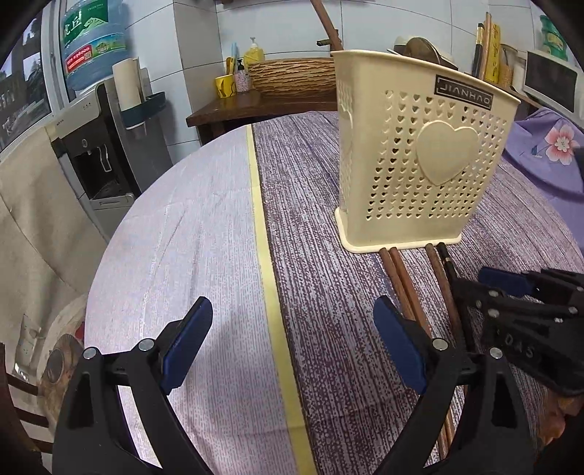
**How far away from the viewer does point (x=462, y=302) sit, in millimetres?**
135 millimetres.

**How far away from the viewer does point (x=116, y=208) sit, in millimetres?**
672 millimetres.

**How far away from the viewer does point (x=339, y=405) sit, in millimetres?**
105 millimetres.

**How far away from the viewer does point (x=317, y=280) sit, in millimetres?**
171 millimetres.

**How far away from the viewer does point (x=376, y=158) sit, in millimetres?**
125 millimetres.

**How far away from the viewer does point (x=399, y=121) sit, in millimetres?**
106 millimetres.

